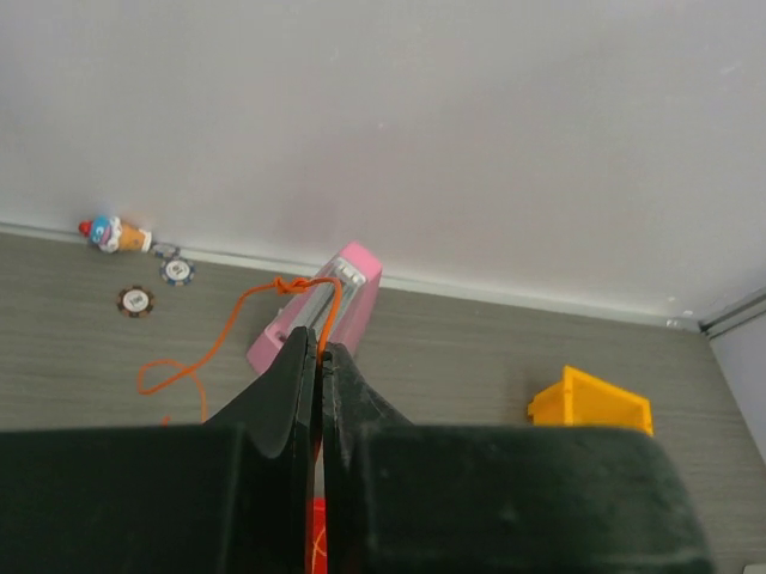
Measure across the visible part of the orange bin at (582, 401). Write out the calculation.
True size ≈ 13.0 cm
Edges: (537, 393), (648, 404)
Apparent size = √((648 - 537)² + (404 - 393)²) = 112 px
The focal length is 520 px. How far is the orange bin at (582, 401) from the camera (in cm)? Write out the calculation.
Distance from the camera = focal length × true size / apparent size = 520 × 13.0 / 112 = 60.4 cm
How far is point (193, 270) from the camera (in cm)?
62.7
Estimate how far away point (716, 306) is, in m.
0.839
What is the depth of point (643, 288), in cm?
78.1
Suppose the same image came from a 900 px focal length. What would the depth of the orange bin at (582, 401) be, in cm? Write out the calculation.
Distance from the camera = focal length × true size / apparent size = 900 × 13.0 / 112 = 104.5 cm
